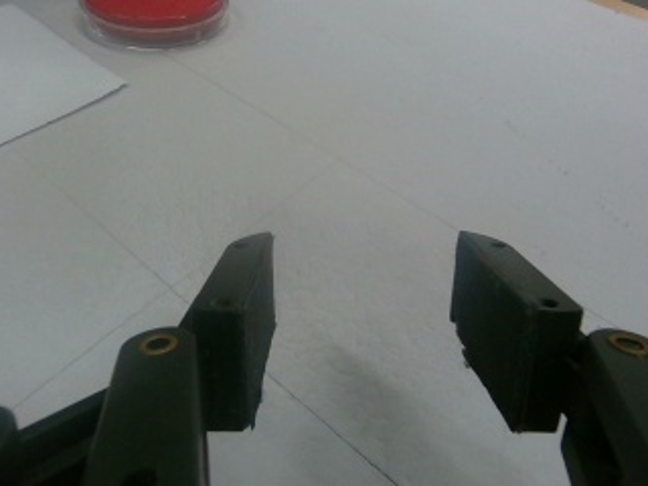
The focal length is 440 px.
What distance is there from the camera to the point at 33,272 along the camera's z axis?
0.465 feet

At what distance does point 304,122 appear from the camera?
20.6 cm

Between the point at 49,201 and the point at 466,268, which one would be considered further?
the point at 49,201

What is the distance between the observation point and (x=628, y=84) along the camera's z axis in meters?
0.264

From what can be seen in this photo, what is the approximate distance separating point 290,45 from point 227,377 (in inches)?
8.72

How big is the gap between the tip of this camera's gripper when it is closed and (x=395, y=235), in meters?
0.060

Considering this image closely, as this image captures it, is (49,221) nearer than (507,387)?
No

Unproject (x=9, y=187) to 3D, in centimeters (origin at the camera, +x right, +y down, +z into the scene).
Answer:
(-11.7, -2.1, 16.2)

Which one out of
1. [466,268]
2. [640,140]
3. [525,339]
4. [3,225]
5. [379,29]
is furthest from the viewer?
[379,29]

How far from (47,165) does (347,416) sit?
148mm

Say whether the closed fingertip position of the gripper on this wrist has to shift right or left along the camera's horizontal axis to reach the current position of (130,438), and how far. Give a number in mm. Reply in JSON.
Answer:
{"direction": "left", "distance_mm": 31}

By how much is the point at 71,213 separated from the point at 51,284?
0.100 ft

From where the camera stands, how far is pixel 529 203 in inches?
7.40

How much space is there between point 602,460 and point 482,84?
22.6 centimetres

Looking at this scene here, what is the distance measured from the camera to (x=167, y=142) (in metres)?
0.187

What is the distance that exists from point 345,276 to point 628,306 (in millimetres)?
104

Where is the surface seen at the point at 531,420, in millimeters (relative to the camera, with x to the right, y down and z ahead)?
(36, 30, 75)

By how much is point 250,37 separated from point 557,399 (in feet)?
0.795

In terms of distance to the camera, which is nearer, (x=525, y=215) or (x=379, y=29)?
(x=525, y=215)

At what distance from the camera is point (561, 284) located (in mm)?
161

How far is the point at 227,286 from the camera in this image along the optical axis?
7.8 cm

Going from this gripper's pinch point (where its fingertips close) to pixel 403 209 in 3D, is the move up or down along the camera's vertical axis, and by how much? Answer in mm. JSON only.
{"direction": "up", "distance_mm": 22}

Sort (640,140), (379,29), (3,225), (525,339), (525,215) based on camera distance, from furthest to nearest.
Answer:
(379,29) > (640,140) > (525,215) > (3,225) > (525,339)

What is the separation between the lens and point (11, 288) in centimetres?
13.7

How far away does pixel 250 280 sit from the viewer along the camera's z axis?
8.1 centimetres

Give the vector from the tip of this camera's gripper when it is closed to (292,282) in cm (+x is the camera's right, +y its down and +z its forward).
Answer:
(-2.0, 0.5, 3.8)

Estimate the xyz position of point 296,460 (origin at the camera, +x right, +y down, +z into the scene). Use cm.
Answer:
(-0.7, 5.7, 11.5)
